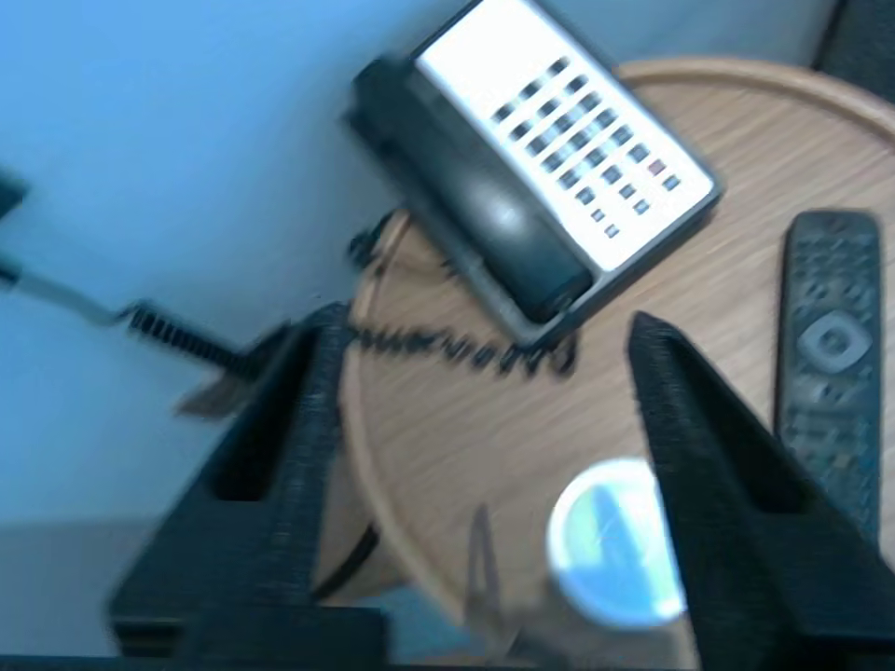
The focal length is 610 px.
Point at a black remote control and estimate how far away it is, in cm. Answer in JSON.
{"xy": [832, 292], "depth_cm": 34.0}
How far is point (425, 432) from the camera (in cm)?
41.7
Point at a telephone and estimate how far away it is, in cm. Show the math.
Position in the image: (557, 189)
Edge pixels: (425, 233), (616, 80)
Size in the image = √((616 − 425)² + (233 − 80)²) = 245 px
Real size ≈ 15.5 cm
Depth = focal length × real size / size in the image = 610 × 15.5 / 245 = 38.6 cm
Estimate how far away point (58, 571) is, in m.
0.727
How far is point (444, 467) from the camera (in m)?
0.406
